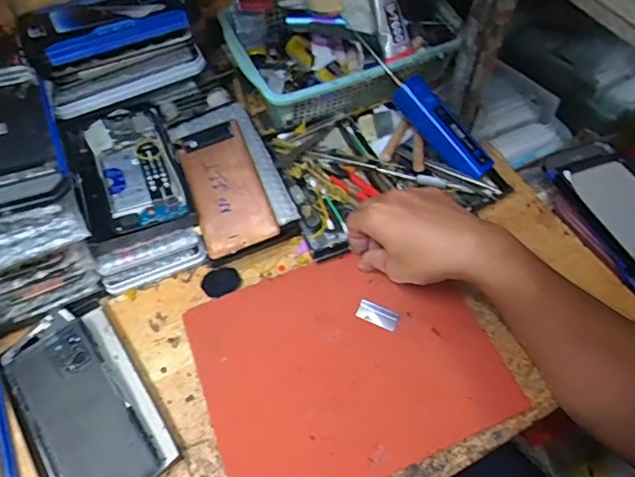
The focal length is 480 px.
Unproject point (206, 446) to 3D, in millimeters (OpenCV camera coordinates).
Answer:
(-92, 173, 402)

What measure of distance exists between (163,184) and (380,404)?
29.6cm

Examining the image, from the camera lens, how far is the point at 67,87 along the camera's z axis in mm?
504

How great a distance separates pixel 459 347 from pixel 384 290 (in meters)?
0.085

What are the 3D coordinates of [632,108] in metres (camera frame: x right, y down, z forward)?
(0.429, -0.177, 0.657)

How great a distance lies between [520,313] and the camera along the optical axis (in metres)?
0.372

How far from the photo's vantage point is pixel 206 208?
1.598 ft

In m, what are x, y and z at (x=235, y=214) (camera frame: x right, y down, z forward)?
(-0.082, -0.024, 0.479)

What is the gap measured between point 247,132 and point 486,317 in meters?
0.309

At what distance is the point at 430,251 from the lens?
388 mm

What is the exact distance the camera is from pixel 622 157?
1.778ft

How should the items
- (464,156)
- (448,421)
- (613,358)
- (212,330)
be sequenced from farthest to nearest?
(464,156) > (212,330) > (448,421) > (613,358)

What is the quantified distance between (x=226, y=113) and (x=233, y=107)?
0.038 ft

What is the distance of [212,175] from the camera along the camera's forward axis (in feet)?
1.648

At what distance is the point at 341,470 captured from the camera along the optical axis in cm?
38.5

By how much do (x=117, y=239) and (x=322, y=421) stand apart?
10.01 inches

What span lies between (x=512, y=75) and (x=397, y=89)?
28.5 cm

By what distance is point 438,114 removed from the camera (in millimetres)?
509

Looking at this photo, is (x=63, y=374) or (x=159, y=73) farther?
(x=159, y=73)

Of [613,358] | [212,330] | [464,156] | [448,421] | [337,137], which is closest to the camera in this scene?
[613,358]

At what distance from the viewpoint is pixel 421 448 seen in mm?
394

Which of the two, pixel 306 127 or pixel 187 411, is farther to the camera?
pixel 306 127

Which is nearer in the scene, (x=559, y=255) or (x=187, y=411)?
(x=187, y=411)
